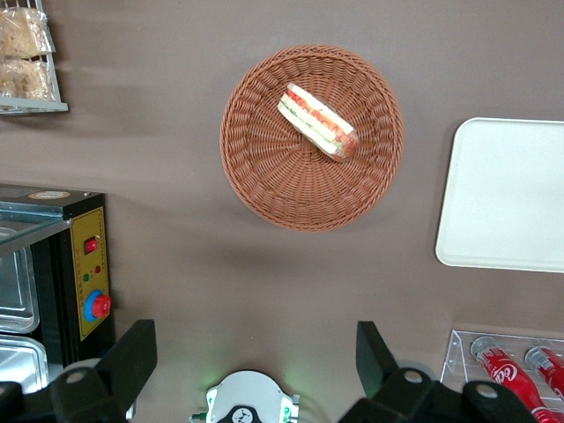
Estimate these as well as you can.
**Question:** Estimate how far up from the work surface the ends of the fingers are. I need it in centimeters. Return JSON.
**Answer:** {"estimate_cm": 47.3}

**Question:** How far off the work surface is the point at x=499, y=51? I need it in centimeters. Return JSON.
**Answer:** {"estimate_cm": 0.0}

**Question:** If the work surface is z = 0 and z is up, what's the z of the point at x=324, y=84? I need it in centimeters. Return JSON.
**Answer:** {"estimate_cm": 1.6}

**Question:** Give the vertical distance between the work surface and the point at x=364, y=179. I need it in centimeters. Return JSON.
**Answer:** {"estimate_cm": 2.3}

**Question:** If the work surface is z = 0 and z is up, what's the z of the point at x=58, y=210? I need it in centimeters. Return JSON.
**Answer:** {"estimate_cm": 12.8}

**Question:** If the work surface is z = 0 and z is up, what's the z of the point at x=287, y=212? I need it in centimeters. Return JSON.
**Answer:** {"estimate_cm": 3.6}

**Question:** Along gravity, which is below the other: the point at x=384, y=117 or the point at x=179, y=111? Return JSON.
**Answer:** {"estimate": "point at x=179, y=111"}

